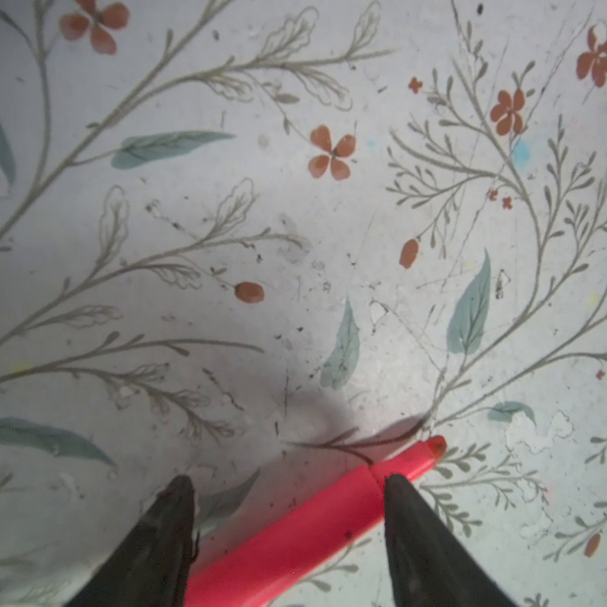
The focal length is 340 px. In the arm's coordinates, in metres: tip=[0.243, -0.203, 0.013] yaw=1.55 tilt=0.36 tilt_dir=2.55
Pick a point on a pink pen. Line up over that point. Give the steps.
Pink pen: at (248, 578)
Spot straight below the gripper: (281, 467)
Gap right in the picture ≈ -0.012 m
Gap up in the picture ≈ -0.022 m
Picture right, in the arm's axes = (cos(yaw), sin(yaw)) = (cos(1.55), sin(1.55)) = (0.021, 1.000)
Picture up, in the arm's axes = (-sin(yaw), cos(yaw)) = (-1.000, 0.021)
Move = gap right × picture right + gap up × picture up = -0.012 × (0.021, 1.000) + (-0.022) × (-1.000, 0.021) = (0.022, -0.012) m
Target = tip + move = (0.243, -0.203) + (0.022, -0.012) = (0.265, -0.215) m
Length of the move = √(0.022² + (-0.012)²) = 0.025 m
Lined up to begin with (within 0.02 m)? 0.025 ≥ 0.02, so no
